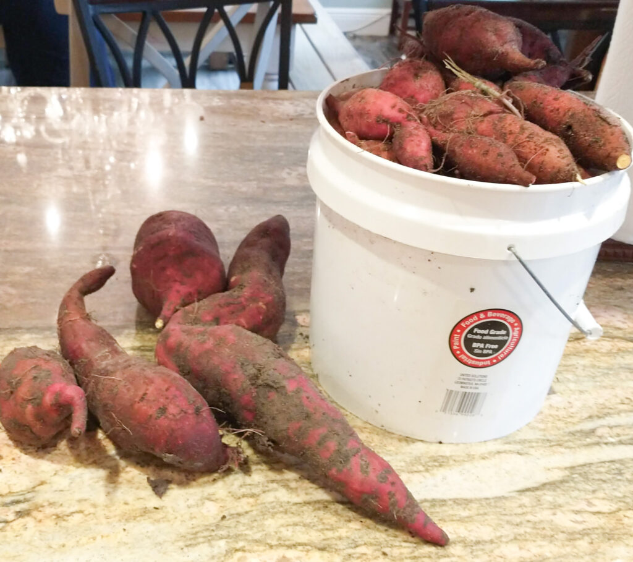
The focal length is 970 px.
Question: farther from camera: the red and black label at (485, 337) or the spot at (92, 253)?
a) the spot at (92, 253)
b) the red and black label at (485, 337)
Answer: a

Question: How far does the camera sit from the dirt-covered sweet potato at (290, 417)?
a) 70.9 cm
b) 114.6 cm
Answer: a

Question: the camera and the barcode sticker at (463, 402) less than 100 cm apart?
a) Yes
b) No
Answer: a

